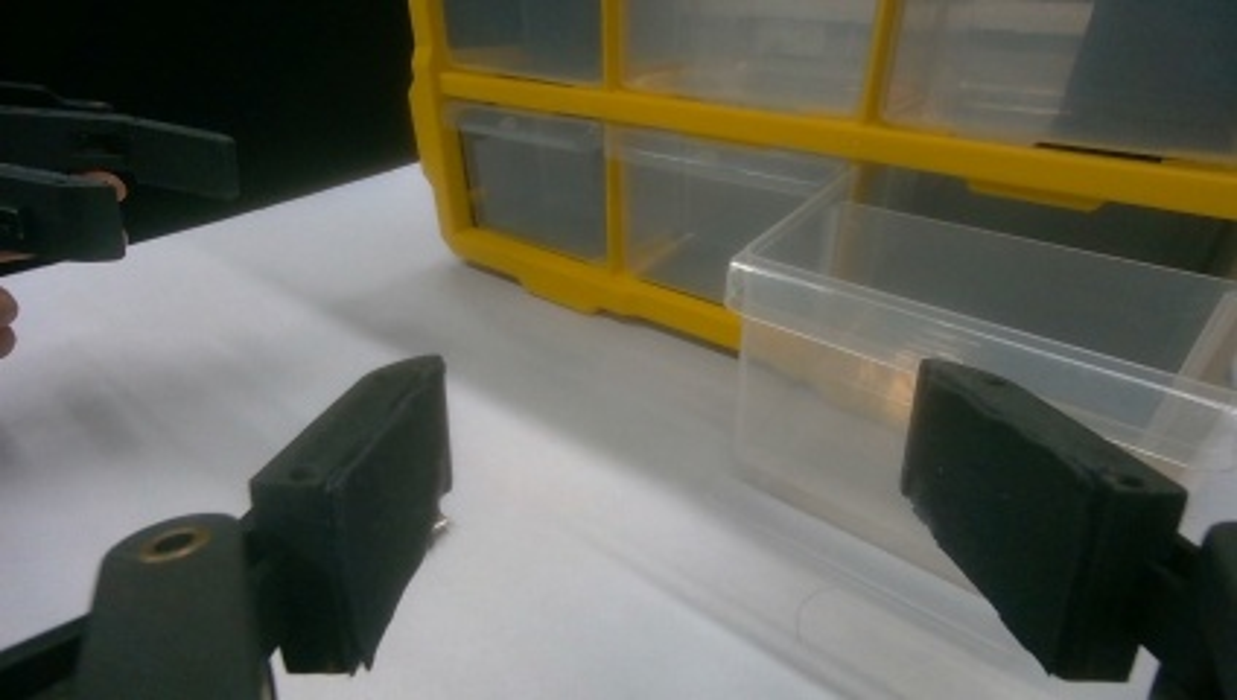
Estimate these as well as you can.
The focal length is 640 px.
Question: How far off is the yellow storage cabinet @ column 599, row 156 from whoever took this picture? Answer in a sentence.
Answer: The yellow storage cabinet @ column 599, row 156 is at a depth of 0.324m.

